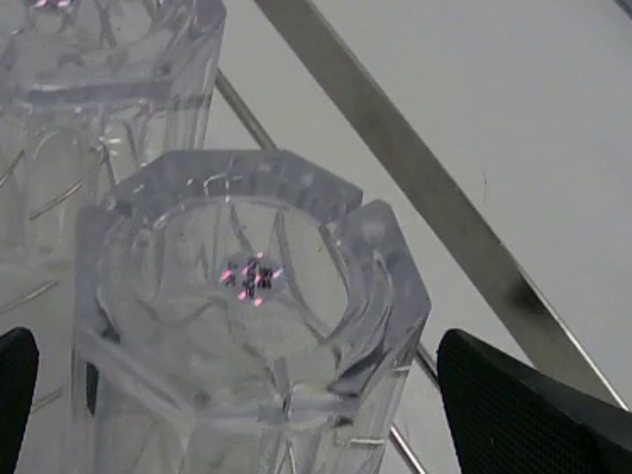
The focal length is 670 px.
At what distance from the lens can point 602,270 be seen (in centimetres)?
33.0

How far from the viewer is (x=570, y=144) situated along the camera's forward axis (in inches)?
14.31

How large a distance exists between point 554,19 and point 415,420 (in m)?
0.275

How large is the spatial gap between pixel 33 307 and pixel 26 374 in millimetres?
74

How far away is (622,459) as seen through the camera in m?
0.083

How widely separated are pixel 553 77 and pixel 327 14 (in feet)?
0.450

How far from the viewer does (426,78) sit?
13.37 inches

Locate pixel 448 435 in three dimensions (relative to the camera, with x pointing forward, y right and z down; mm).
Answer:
(251, 49, 75)

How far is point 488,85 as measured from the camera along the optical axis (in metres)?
0.358

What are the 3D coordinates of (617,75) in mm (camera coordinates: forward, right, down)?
(412, 176, -94)

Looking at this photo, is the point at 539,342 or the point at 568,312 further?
the point at 568,312

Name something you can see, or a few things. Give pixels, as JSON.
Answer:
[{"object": "upside-down cup", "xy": [241, 368]}]

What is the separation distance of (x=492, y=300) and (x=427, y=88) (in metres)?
0.206

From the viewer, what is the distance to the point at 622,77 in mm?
414

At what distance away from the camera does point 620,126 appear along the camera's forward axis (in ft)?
1.280

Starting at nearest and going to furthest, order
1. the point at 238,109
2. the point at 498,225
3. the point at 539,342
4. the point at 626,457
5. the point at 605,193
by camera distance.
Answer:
the point at 626,457 → the point at 539,342 → the point at 238,109 → the point at 498,225 → the point at 605,193

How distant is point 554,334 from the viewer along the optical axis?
0.145 m

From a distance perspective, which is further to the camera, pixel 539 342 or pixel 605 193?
pixel 605 193
